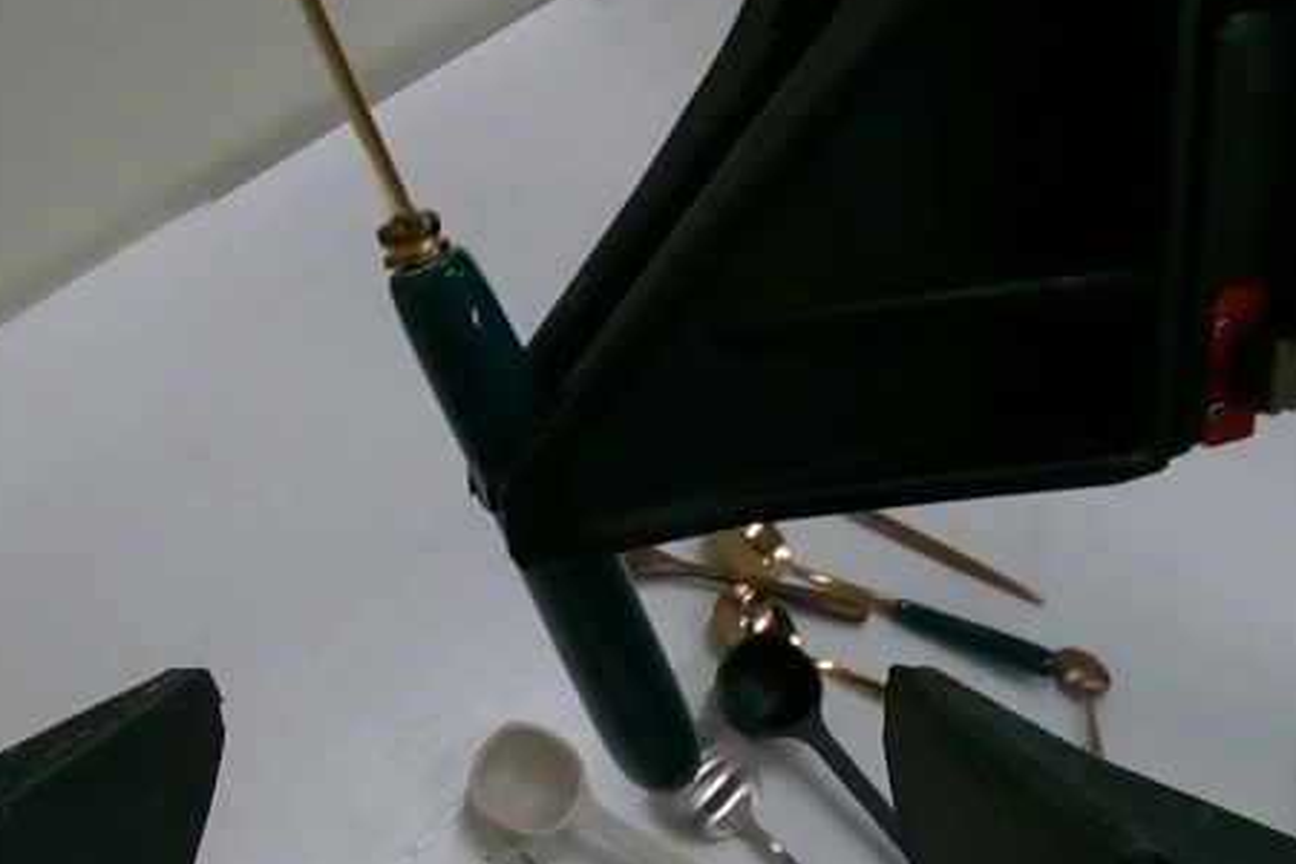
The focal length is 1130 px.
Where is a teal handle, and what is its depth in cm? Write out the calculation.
Pixel: (940, 626)
Opposite edges: (894, 612), (1055, 666)
Apparent size = √((1055 - 894)² + (666 - 612)²) = 170 px
Actual size ≈ 8.3 cm
Depth = focal length · actual size / apparent size = 1130 · 8.3 / 170 = 55.2 cm
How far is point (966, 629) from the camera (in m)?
0.553
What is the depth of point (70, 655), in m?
0.476
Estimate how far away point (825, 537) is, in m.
0.576
